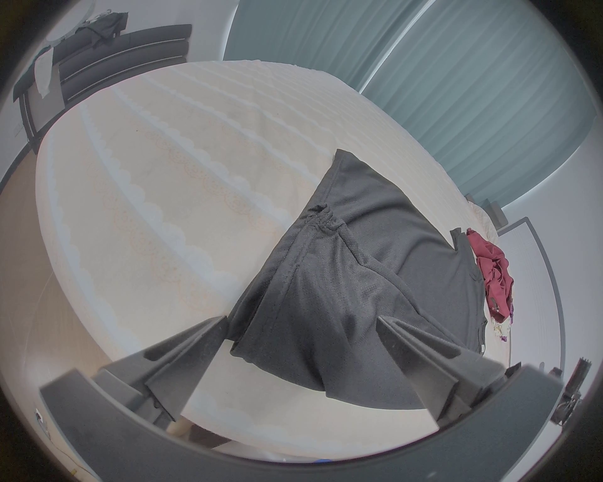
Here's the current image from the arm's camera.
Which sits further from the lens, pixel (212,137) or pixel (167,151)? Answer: pixel (212,137)
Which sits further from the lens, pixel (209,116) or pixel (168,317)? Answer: pixel (209,116)
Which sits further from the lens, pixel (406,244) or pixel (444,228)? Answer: pixel (444,228)
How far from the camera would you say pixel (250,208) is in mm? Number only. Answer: 143
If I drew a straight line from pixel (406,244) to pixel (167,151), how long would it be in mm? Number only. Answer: 325
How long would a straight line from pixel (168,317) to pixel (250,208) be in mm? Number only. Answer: 108
